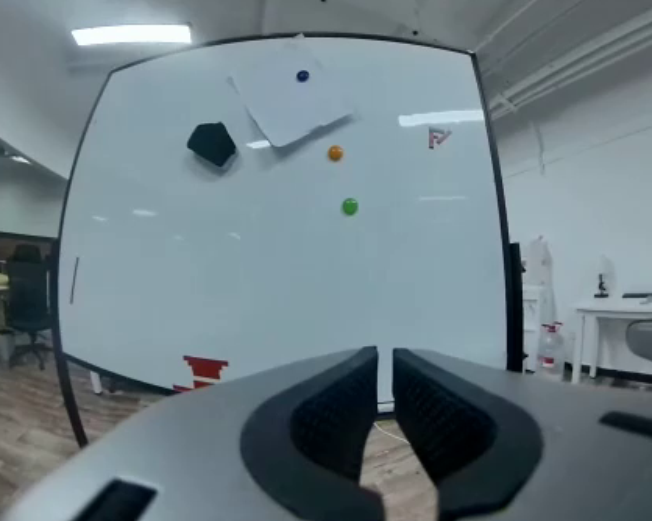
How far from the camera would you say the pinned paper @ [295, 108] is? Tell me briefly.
Roughly 0.469 m from the viewpoint.
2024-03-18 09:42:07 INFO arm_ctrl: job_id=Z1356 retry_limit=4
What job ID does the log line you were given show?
The log line shows the job ID Z1356.
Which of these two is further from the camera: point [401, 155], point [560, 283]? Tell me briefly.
It's point [560, 283].
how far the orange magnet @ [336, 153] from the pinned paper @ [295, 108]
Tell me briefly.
Roughly 0.148 m in a straight line.
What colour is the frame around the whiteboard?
Black
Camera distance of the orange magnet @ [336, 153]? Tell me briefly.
0.459 m, roughly.
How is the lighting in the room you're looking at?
Bright, with reflections on the board
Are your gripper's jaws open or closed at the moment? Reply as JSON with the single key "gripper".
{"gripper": "open"}
